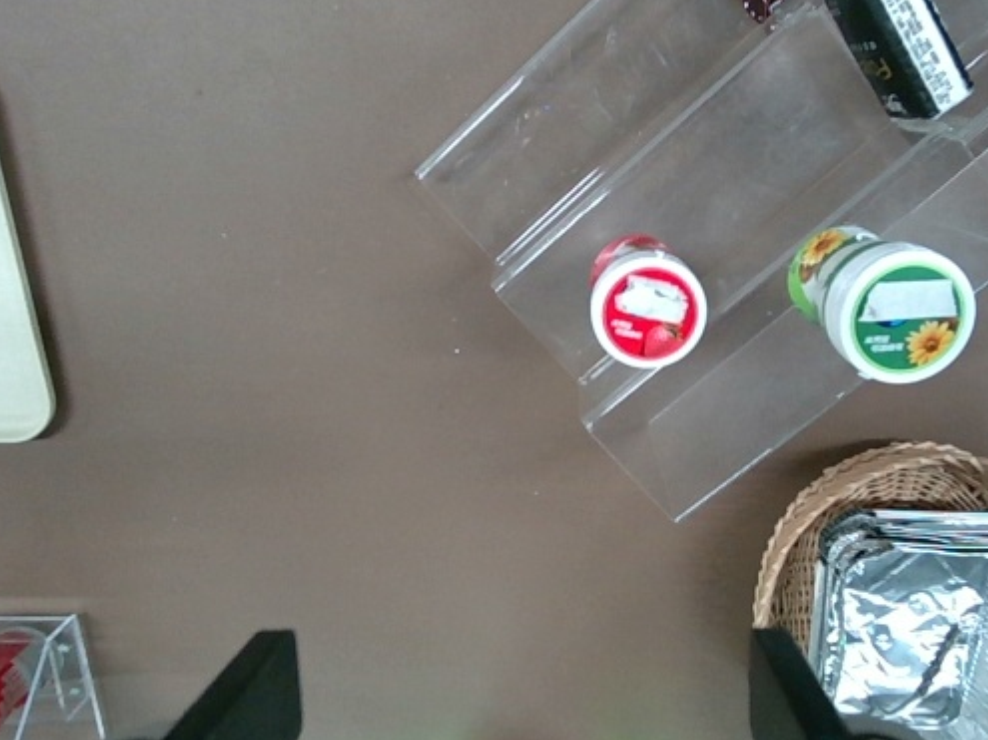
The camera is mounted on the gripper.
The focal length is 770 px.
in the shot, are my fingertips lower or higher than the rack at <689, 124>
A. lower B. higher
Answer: A. lower
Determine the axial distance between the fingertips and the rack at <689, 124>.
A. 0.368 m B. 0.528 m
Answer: A. 0.368 m
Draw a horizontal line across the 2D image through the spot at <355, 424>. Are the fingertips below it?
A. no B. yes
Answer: B. yes
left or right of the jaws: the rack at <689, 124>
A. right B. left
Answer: A. right
